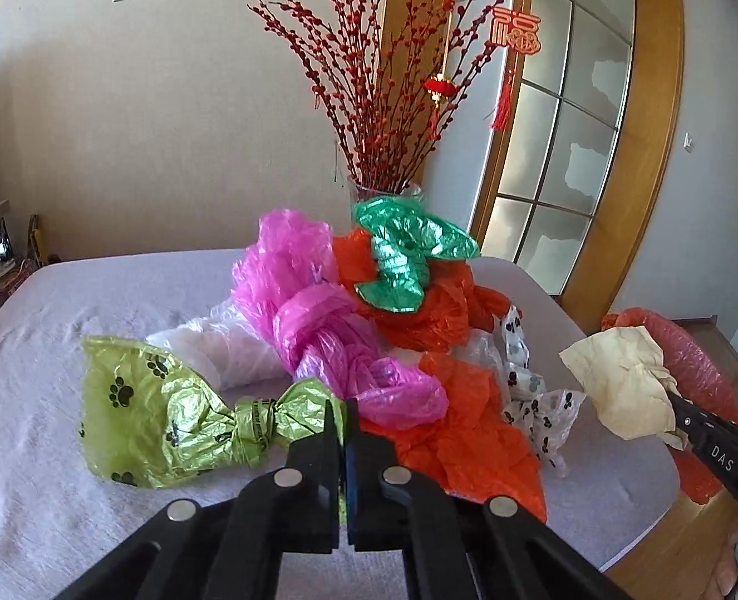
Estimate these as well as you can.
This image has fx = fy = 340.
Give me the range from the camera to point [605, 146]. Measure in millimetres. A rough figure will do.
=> About 1277 millimeters
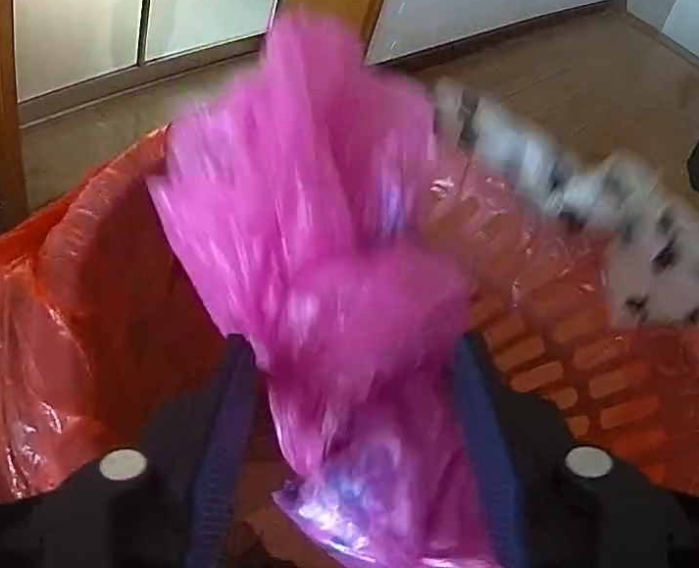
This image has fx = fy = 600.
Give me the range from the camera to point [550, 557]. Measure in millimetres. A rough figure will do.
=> About 67 millimeters
